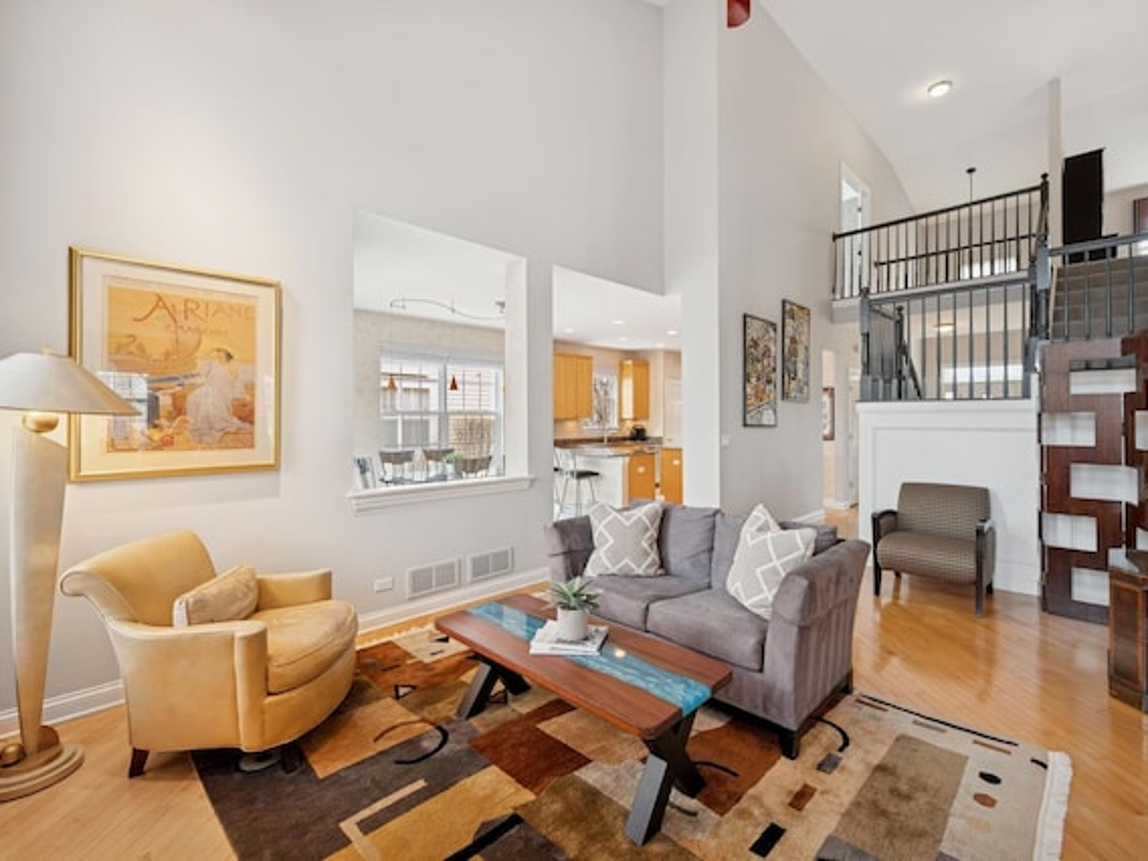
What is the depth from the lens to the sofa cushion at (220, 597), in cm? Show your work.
Opposite edges: (173, 601), (259, 590)
Physical size across the view ≈ 36.0 cm
Size in pixels = √((259 - 173)² + (601 - 590)²) = 87 px
Focal length ≈ 540 px
Distance = focal length · physical size / size in pixels = 540 · 36.0 / 87 = 223.4 cm
